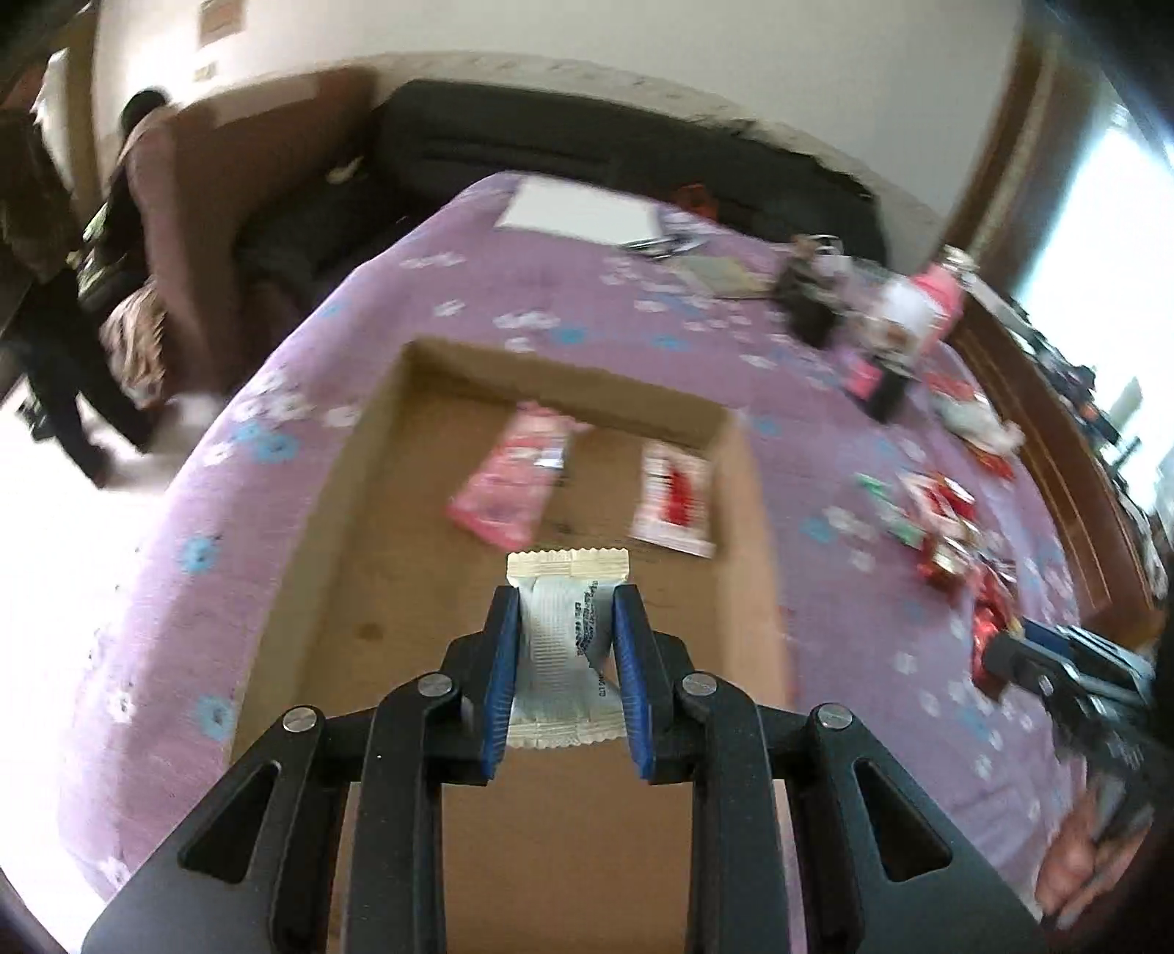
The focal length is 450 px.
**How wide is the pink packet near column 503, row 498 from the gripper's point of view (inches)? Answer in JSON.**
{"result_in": 1.4}

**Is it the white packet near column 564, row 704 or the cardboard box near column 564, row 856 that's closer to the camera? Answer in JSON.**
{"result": "white packet"}

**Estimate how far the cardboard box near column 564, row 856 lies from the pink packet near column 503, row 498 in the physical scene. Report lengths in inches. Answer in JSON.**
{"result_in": 6.4}

